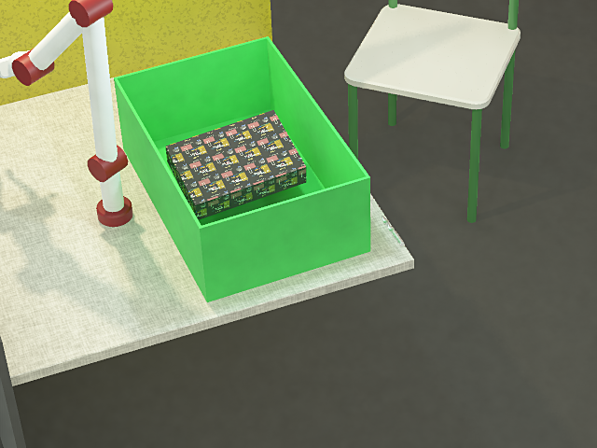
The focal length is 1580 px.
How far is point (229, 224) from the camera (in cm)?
338.1
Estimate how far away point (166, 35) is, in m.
4.127
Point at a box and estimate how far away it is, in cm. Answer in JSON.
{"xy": [235, 164], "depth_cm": 366.3}
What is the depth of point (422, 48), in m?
4.709
